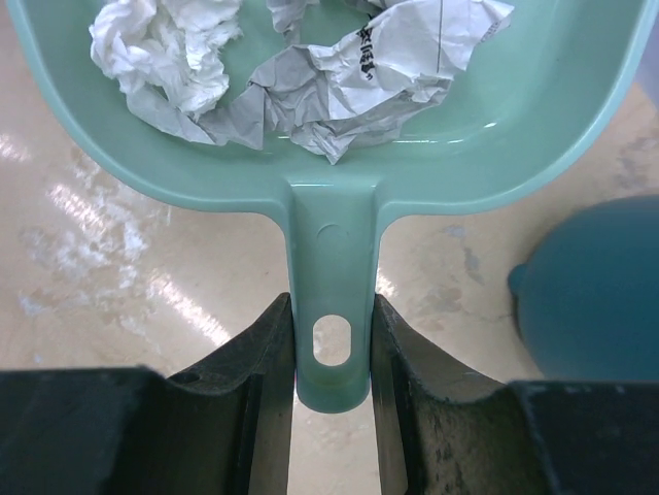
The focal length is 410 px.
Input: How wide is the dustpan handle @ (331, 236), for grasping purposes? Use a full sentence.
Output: The span of the dustpan handle @ (331, 236) from edge to edge is 2.5 centimetres.
